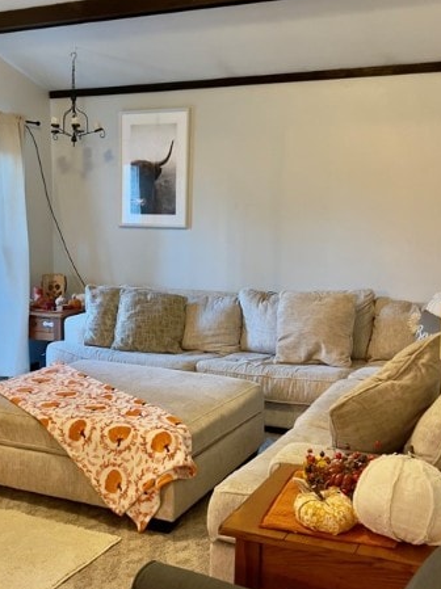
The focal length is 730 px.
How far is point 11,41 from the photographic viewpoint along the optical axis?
17.3ft

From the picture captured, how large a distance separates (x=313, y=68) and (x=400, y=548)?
13.4ft

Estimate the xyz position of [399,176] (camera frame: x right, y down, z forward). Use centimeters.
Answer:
(121, -80, 510)

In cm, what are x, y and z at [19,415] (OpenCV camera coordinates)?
(-93, 56, 329)

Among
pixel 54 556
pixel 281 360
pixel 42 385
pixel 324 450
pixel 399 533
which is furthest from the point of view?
pixel 281 360

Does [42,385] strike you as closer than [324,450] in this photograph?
No

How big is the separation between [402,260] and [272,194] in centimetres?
105

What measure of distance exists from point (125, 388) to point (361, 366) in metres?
1.72

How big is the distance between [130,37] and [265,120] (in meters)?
1.13

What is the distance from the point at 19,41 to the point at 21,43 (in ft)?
0.13

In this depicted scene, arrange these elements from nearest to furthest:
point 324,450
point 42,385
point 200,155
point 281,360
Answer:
point 324,450
point 42,385
point 281,360
point 200,155

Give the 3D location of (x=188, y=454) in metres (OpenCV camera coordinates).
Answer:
(-0.14, 0.68, 3.07)

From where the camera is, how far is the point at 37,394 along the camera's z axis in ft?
11.4

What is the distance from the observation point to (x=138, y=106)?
576 cm

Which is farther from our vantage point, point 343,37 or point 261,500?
point 343,37

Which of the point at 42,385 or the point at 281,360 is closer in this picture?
the point at 42,385

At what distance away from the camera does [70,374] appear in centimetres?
384

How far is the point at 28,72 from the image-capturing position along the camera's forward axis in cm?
574

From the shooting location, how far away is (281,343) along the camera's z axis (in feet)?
15.7

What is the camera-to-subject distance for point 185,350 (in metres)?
5.12

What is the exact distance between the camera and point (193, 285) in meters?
5.76

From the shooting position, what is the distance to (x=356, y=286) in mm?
5268

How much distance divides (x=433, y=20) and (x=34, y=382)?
313cm
